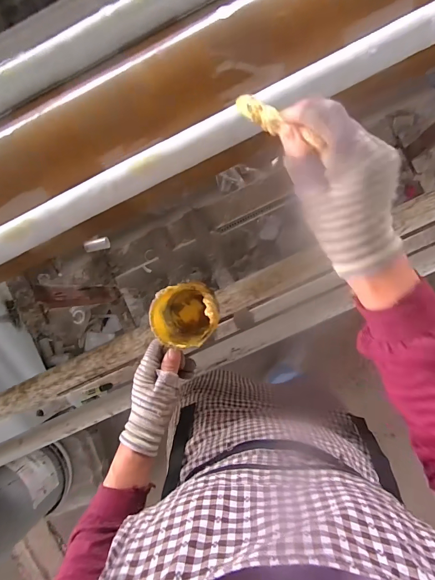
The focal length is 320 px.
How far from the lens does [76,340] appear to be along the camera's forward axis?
1.298m

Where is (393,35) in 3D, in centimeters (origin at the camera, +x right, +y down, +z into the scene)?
(19.2, -27.8, 34.6)

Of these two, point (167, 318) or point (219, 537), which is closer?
point (219, 537)

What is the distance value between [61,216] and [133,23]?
0.246 m

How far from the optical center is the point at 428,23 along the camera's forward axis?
1.138 ft

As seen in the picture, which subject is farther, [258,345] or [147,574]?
[258,345]

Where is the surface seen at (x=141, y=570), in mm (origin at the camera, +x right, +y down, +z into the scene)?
(-51, 186, 210)

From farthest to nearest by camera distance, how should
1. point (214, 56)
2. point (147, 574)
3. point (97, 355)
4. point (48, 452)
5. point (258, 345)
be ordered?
point (48, 452), point (258, 345), point (97, 355), point (214, 56), point (147, 574)

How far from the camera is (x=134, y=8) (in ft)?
1.216

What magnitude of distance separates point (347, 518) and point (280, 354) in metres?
1.095

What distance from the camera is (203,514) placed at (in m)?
0.239

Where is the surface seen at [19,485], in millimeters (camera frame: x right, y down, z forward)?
(-588, 582, 943)

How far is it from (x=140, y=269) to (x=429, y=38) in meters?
1.075

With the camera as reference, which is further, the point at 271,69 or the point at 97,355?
the point at 97,355

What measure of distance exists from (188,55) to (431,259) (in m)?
0.601

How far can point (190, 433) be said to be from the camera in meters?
0.513

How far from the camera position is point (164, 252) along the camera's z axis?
4.012 feet

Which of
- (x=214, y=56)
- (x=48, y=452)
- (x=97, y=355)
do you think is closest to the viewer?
(x=214, y=56)

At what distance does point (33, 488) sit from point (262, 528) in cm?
106.9

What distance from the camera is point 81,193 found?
1.229 feet

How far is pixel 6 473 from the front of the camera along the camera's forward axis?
0.913 meters

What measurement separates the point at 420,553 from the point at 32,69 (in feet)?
1.935

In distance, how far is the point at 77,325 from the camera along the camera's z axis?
1.310 meters
